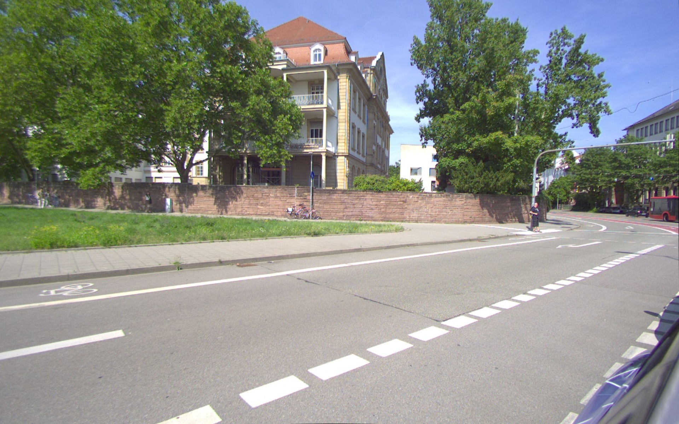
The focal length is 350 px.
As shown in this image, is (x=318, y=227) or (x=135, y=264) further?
(x=318, y=227)

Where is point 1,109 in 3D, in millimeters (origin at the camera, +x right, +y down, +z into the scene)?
(-25773, -7304, 27115)

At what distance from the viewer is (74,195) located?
32376mm

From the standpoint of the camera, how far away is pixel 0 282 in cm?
618

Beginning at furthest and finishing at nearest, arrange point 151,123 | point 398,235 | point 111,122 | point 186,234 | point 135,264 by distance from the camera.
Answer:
point 151,123 > point 111,122 > point 398,235 > point 186,234 > point 135,264

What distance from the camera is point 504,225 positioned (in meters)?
25.9

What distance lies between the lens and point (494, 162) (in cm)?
2744

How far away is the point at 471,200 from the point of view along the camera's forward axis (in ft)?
90.1

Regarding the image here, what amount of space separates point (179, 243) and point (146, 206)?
1943 centimetres

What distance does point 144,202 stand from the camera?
27.4 metres

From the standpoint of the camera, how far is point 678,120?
66.4 meters

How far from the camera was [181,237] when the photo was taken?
11.3m

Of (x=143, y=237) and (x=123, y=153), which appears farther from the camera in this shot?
(x=123, y=153)

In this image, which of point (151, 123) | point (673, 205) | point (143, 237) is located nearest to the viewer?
point (143, 237)

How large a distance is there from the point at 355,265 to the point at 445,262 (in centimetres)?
257

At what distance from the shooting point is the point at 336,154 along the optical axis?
37659 millimetres

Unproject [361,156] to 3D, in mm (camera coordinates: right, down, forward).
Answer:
(3398, -6411, 45215)

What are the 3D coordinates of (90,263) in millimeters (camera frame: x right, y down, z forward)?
(-5421, 1179, 7786)

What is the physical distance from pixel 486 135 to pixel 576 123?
6.35 metres

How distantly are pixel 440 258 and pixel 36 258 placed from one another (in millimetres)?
10263

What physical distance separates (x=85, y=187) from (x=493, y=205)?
32923 millimetres

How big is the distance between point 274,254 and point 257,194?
1718 cm

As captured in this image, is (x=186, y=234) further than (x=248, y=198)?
No
